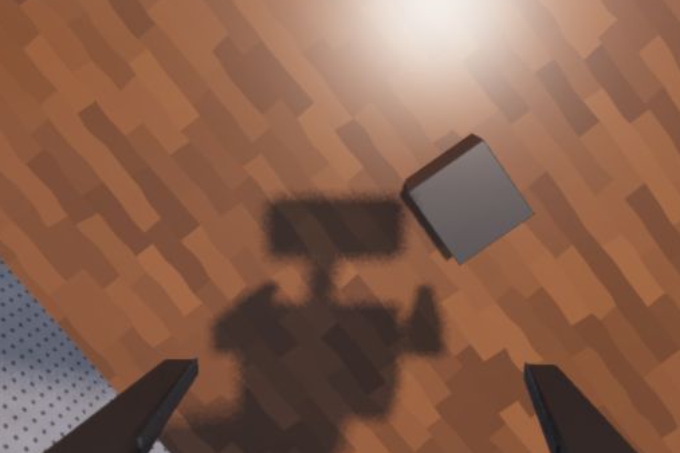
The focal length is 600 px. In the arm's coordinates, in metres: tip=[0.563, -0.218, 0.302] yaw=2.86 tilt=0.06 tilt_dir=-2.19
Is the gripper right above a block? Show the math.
Block: at (468, 197)
Where the gripper would land: (381, 198)
Error right in the picture ≈ 0.046 m
Error up in the picture ≈ 0.010 m
Picture right, in the arm's axes = (cos(yaw), sin(yaw)) = (cos(2.86), sin(2.86)) = (-0.961, 0.278)
Picture up, in the arm's axes = (-sin(yaw), cos(yaw)) = (-0.278, -0.961)
Move = error right × picture right + error up × picture up = 0.046 × (-0.961, 0.278) + 0.010 × (-0.278, -0.961) = (-0.047, 0.003) m
Goal = tip + move = (0.563, -0.218) + (-0.047, 0.003) = (0.516, -0.215) m
Length of the move = √((-0.047)² + 0.003²) = 0.047 m
Lined up (within 0.02 m)? 0.047 ≥ 0.02, so no
